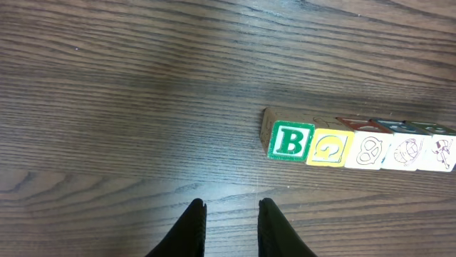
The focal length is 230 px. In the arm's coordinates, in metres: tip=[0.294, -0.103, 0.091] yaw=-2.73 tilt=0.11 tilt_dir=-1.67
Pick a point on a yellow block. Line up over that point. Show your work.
Yellow block: pixel (331, 142)
Spot straight below the gripper: (221, 127)
Gap right in the picture ≈ 0.079 m
Gap up in the picture ≈ -0.002 m
Picture right, in the arm's axes = (cos(yaw), sin(yaw)) = (cos(-2.73), sin(-2.73)) = (-0.916, -0.400)
Picture up, in the arm's axes = (-sin(yaw), cos(yaw)) = (0.400, -0.916)
Move = gap right × picture right + gap up × picture up = 0.079 × (-0.916, -0.400) + (-0.002) × (0.400, -0.916) = (-0.073, -0.030) m
Target = tip + move = (0.294, -0.103) + (-0.073, -0.030) = (0.221, -0.133) m
Distance to move = √((-0.073)² + (-0.030)²) = 0.079 m
Lined up to begin with (within 0.02 m)? 0.079 ≥ 0.02, so no
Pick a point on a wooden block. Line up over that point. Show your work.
Wooden block: pixel (372, 138)
Spot straight below the gripper: (221, 127)
Gap right in the picture ≈ 0.108 m
Gap up in the picture ≈ 0.001 m
Picture right, in the arm's axes = (cos(yaw), sin(yaw)) = (cos(-2.73), sin(-2.73)) = (-0.916, -0.400)
Picture up, in the arm's axes = (-sin(yaw), cos(yaw)) = (0.400, -0.916)
Move = gap right × picture right + gap up × picture up = 0.108 × (-0.916, -0.400) + 0.001 × (0.400, -0.916) = (-0.099, -0.044) m
Target = tip + move = (0.294, -0.103) + (-0.099, -0.044) = (0.195, -0.147) m
Distance to move = √((-0.099)² + (-0.044)²) = 0.108 m
Lined up to begin with (within 0.02 m)? 0.108 ≥ 0.02, so no
